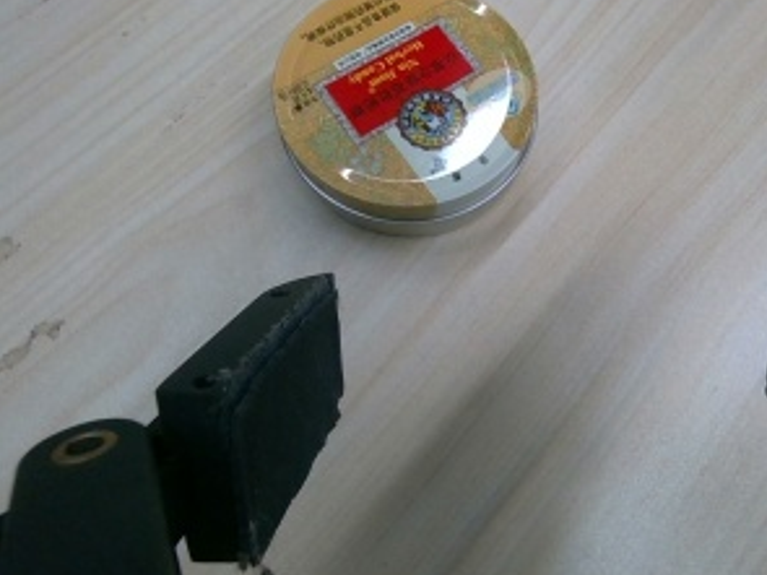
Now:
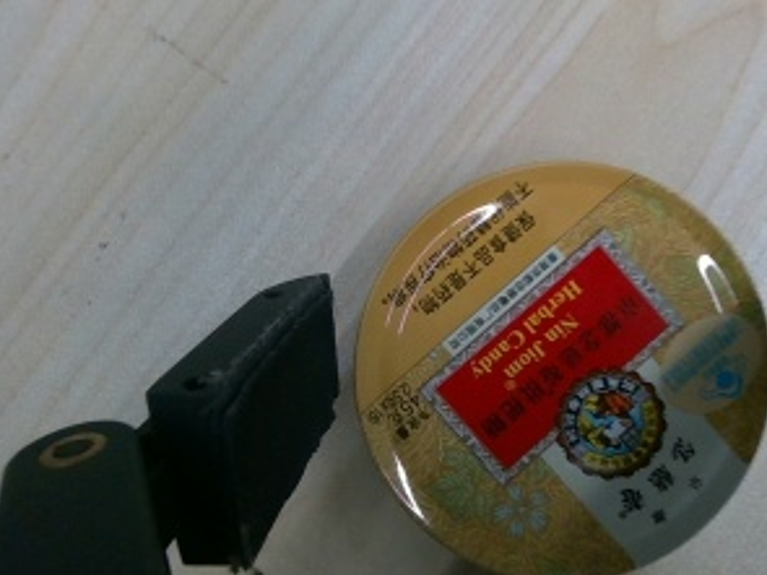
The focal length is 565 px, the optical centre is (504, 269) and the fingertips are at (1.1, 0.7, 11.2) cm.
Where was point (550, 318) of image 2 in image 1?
[402, 58]
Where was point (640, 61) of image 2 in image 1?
out of view
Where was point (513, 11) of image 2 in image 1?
out of view
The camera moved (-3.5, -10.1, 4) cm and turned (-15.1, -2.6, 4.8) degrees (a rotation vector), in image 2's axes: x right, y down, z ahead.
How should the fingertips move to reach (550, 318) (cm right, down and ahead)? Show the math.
In image 1: (402, 58)
Lens distortion: small
With the camera's turn undone = (402, 58) rotated by (15.1, 2.6, -4.8) degrees = (389, -122)
Shift in y = -122 − 318 = -440 px
Pixels from centre = -122 − 269 = -391 px
Depth = (focal length × move down − pixels from centre × move ahead) ÷ shift = (565 × (-10.1) − (-391) × 4) ÷ (-440) = (-5706.5 − (-1564)) ÷ (-440) = -4142.5 ÷ (-440) = 9.4 cm
Right of the camera = (x − centre x) × depth ÷ focal length = (550 − 504) × 9.4 ÷ 565 = 0.8 cm
Down from the camera = (y − centre y) × depth ÷ focal length = (318 − 269) × 9.4 ÷ 565 = 0.8 cm
Offset = (right, down, depth) − fingertips = (0.8, 0.8, 9.4) − (1.1, 0.7, 11.2) = (-0.3, 0.1, -1.8) cm
Between the fingers? yes
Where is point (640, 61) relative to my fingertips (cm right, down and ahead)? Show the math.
In image 1: out of view, so can't triangulate
Depth by eye ≈ 11.9 cm
Right of the camera = (x − centre x) × depth ÷ focal length = (640 − 504) × 11.9 ÷ 565 = 2.9 cm
Down from the camera = (y − centre y) × depth ÷ focal length = (61 − 269) × 11.9 ÷ 565 = -4.4 cm
Offset = (right, down, depth) − fingertips = (2.9, -4.4, 11.9) − (1.1, 0.7, 11.2) = (1.8, -5.1, 0.7) cm
Between the fingers? no
